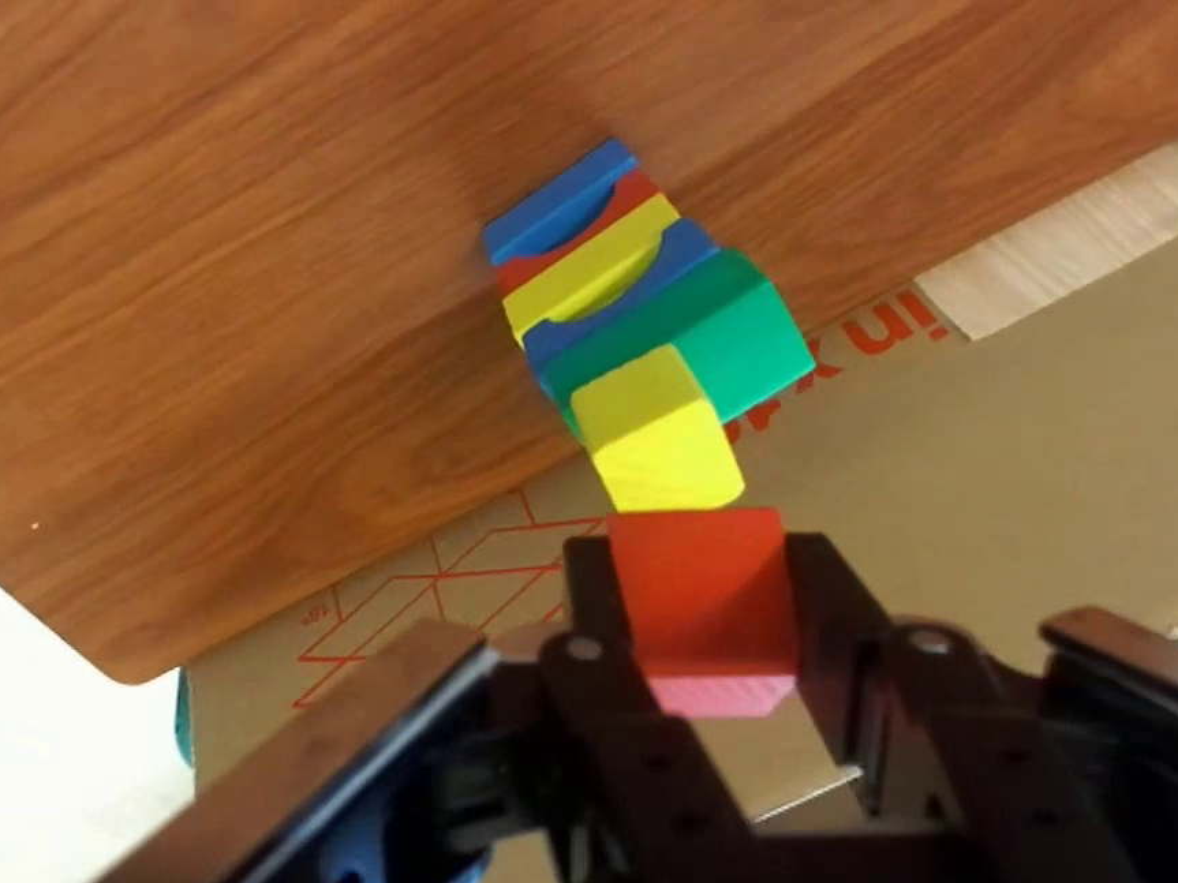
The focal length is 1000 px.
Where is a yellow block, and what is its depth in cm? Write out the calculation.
Position in the image: (646, 414)
Edge pixels: (598, 470), (715, 414)
Size in the image = sqrt((715 - 598)^2 + (470 - 414)^2) = 130 px
True size: about 3.0 cm
Distance from the camera = focal length * true size / size in the image = 1000 * 3.0 / 130 = 23.1 cm
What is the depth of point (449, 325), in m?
0.39
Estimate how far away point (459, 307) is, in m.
0.39
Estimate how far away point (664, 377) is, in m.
0.24
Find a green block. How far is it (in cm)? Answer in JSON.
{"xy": [720, 311], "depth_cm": 24.6}
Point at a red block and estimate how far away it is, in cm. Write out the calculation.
Position in the image: (700, 564)
Edge pixels: (693, 512), (720, 717)
Size in the image = sqrt((720 - 693)^2 + (717 - 512)^2) = 207 px
True size: about 3.4 cm
Distance from the camera = focal length * true size / size in the image = 1000 * 3.4 / 207 = 16.4 cm
